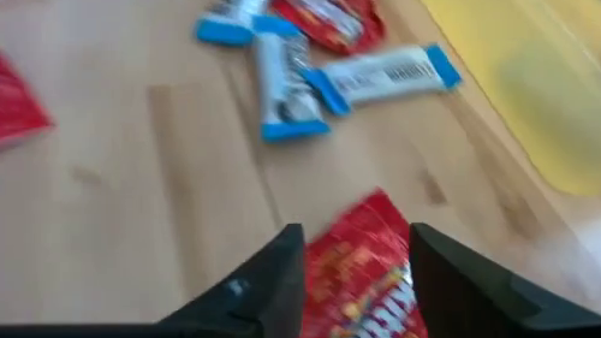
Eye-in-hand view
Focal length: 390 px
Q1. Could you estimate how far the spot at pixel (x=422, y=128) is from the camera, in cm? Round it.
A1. 22 centimetres

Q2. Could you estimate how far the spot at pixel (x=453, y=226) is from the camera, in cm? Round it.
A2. 19 centimetres

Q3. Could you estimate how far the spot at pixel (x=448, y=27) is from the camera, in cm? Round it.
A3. 26 centimetres

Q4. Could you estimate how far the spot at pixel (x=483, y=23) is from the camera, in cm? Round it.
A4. 28 centimetres

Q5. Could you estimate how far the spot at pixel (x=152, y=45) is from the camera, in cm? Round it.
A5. 24 centimetres

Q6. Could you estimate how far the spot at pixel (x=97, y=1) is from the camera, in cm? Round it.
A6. 25 centimetres

